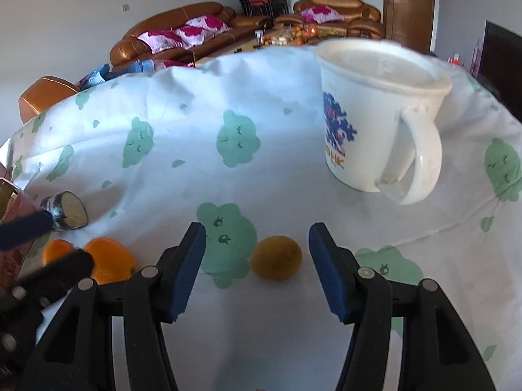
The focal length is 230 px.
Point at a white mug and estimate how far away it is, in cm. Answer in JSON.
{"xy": [377, 120], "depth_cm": 11.6}
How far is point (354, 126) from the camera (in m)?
0.131
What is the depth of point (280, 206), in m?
0.167
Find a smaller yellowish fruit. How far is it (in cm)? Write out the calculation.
Pixel: (277, 256)
Edges: (250, 255), (302, 260)
Size in pixels = sqrt((302 - 250)^2 + (260 - 255)^2) = 52 px
Actual size ≈ 2.9 cm
Distance from the camera = focal length * actual size / size in pixels = 230 * 2.9 / 52 = 12.8 cm
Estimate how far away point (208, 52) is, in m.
2.136
